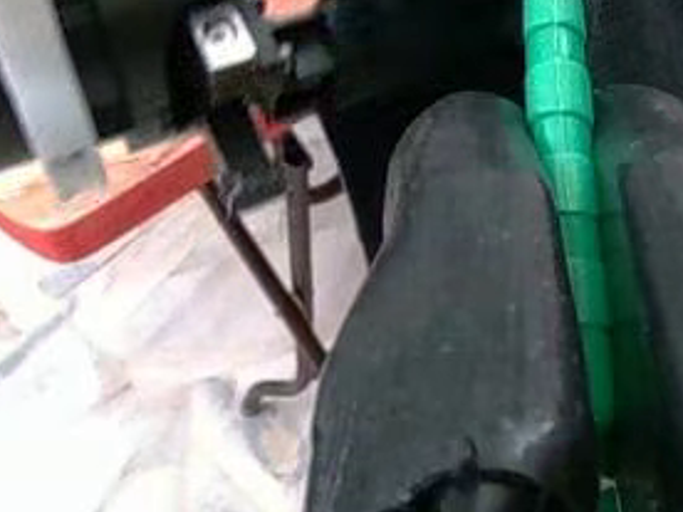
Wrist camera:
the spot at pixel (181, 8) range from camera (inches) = 6.6
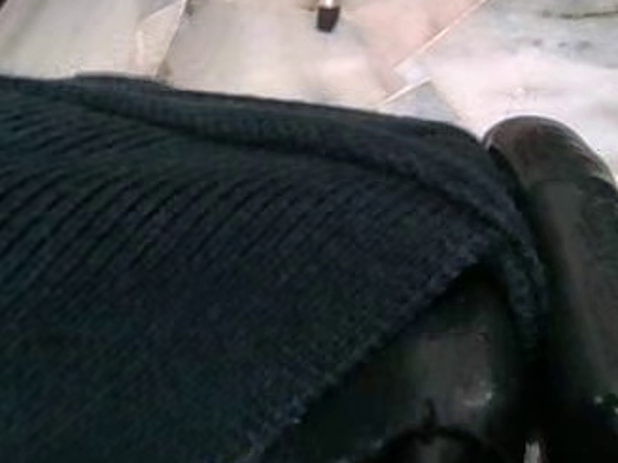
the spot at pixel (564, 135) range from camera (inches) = 3.3
